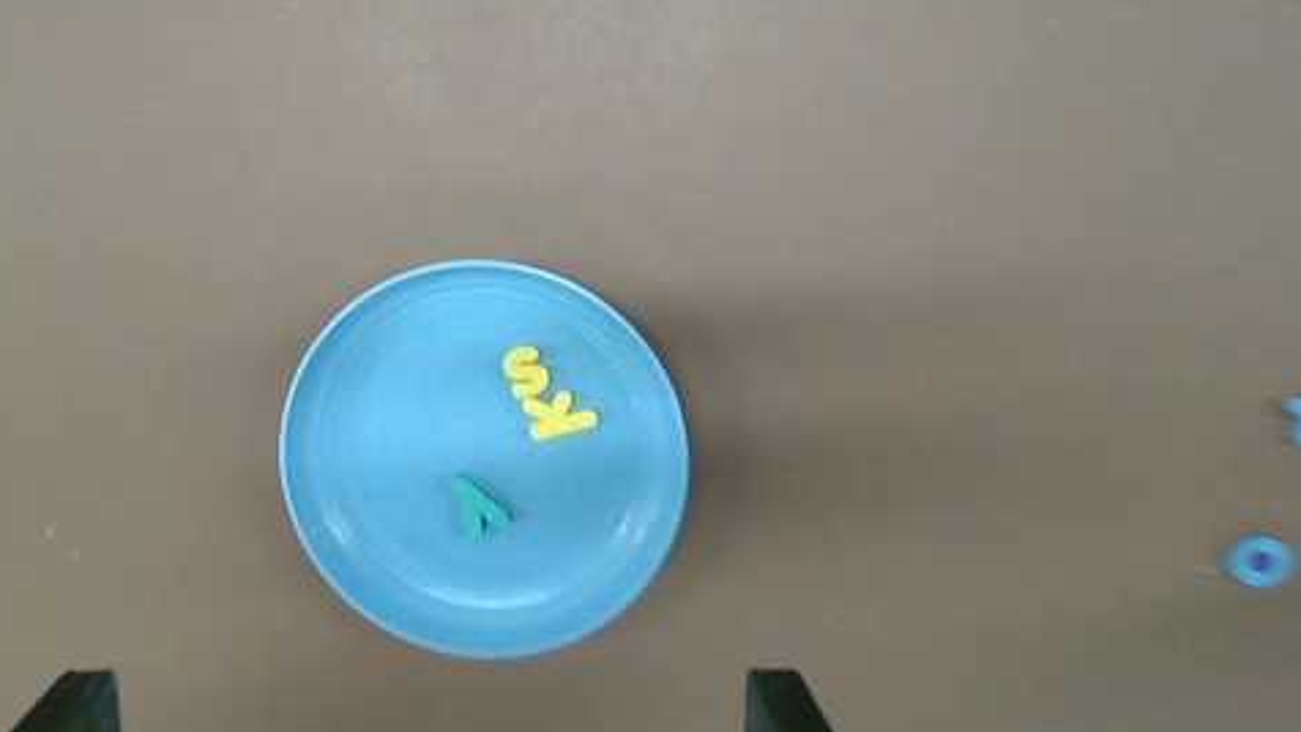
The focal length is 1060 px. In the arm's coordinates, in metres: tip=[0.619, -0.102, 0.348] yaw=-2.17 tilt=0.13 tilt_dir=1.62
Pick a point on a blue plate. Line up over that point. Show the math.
Blue plate: pixel (405, 424)
Where the gripper would land: (557, 302)
Gap right in the image ≈ -0.076 m
Gap up in the image ≈ -0.061 m
Image right, in the arm's axes = (cos(yaw), sin(yaw)) = (cos(-2.17), sin(-2.17)) = (-0.564, -0.826)
Image up, in the arm's axes = (-sin(yaw), cos(yaw)) = (0.826, -0.564)
Move = gap right × image right + gap up × image up = -0.076 × (-0.564, -0.826) + (-0.061) × (0.826, -0.564) = (-0.008, 0.097) m
New position = tip + move = (0.619, -0.102) + (-0.008, 0.097) = (0.611, -0.005) m
Distance to move = √((-0.008)² + 0.097²) = 0.097 m
Already lined up (within 0.02 m)? 0.097 ≥ 0.02, so no
